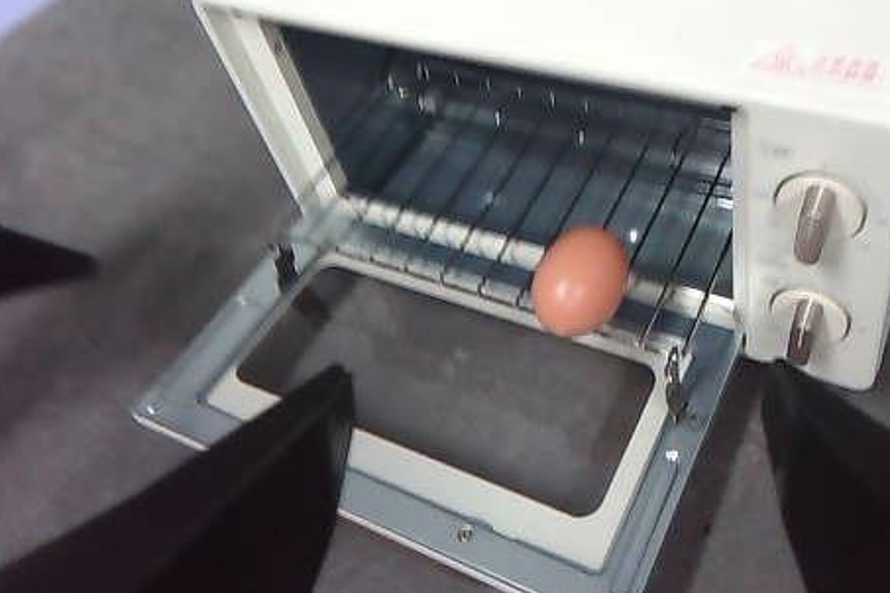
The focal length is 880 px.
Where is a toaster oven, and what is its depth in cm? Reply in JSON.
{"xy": [515, 34], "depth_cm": 39.3}
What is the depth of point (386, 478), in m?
0.467
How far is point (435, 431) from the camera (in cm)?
49.2
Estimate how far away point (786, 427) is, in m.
0.107
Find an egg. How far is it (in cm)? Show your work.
Location: (582, 273)
Opposite edges: (554, 332), (605, 230)
Apparent size = sqrt((605 - 554)^2 + (332 - 230)^2) = 114 px
Physical size: about 5.8 cm
Distance from the camera = focal length * physical size / apparent size = 880 * 5.8 / 114 = 44.8 cm
